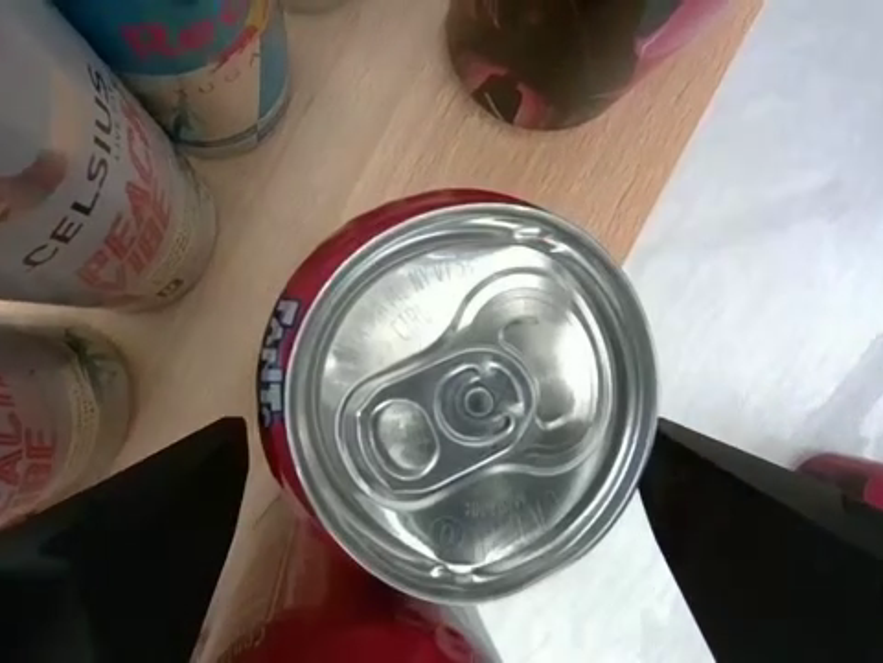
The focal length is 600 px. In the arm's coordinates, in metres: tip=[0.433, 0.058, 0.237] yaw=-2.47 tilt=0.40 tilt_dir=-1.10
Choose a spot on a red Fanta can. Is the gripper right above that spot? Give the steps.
Red Fanta can: pixel (468, 395)
Going straight down, the gripper lands at: (435, 441)
Offset right in the image ~ 0.000 m
Offset up in the image ~ 0.009 m
Image right, in the arm's axes = (cos(yaw), sin(yaw)) = (cos(-2.47), sin(-2.47)) = (-0.783, -0.622)
Image up, in the arm's axes = (-sin(yaw), cos(yaw)) = (0.622, -0.783)
Move = offset right * image right + offset up * image up = 0.000 * (-0.783, -0.622) + 0.009 * (0.622, -0.783) = (0.006, -0.007) m
New position = tip + move = (0.433, 0.058) + (0.006, -0.007) = (0.439, 0.051) m
Length of the move = sqrt(0.006**2 + (-0.007)**2) = 0.009 m
Lined up (within 0.02 m)? 0.009 < 0.02, so yes
